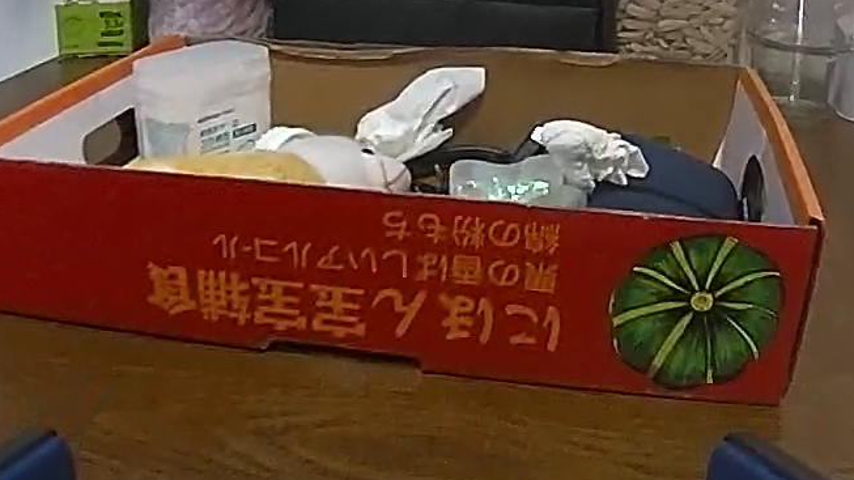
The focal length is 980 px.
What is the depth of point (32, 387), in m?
0.34
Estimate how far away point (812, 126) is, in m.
0.64
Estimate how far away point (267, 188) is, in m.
0.33
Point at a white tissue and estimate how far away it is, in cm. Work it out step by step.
Position in the image: (599, 157)
Edge pixels: (531, 137), (644, 176)
Size in pixels = sqrt((644 - 531)^2 + (176 - 137)^2) = 120 px
Actual size ≈ 4.9 cm
Depth = focal length * actual size / size in pixels = 980 * 4.9 / 120 = 40.0 cm
